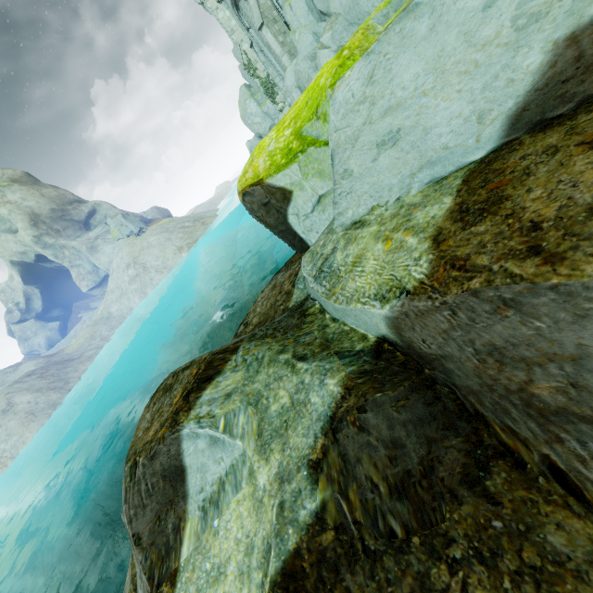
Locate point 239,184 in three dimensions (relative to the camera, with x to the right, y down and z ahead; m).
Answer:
(-0.91, -1.78, 4.73)

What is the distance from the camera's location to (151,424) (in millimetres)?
2480

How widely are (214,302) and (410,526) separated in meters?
33.2

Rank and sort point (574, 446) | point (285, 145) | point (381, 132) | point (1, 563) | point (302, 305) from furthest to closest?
1. point (1, 563)
2. point (285, 145)
3. point (302, 305)
4. point (381, 132)
5. point (574, 446)

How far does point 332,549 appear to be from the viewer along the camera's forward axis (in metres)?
1.25

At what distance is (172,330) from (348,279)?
33167 millimetres

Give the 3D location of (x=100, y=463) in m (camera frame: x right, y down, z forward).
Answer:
(-13.61, 11.62, 20.59)

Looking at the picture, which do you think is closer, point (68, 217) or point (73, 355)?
point (73, 355)

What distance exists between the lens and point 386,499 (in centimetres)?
126

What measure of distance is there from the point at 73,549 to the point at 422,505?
26.0 meters

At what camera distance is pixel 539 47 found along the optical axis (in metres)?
1.37

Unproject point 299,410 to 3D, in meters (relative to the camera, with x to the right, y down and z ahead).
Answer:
(0.02, 0.66, 1.73)

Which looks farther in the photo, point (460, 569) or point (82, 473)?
point (82, 473)

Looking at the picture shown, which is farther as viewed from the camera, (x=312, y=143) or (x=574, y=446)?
(x=312, y=143)

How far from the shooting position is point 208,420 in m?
2.08

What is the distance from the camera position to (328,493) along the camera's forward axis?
1372 mm

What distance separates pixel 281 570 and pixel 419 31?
278cm

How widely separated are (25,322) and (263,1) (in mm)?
62932

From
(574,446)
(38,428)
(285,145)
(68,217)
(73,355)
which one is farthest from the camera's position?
(68,217)

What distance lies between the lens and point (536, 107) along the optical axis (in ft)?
4.83

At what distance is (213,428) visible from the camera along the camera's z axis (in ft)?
6.66

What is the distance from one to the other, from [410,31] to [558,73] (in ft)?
2.62

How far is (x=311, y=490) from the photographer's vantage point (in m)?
1.41
